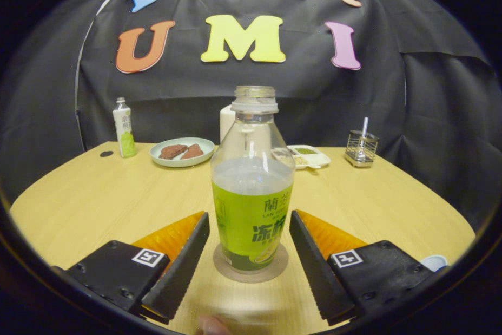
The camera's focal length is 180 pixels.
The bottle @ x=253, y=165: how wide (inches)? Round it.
2
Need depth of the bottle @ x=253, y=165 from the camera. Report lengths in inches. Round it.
4
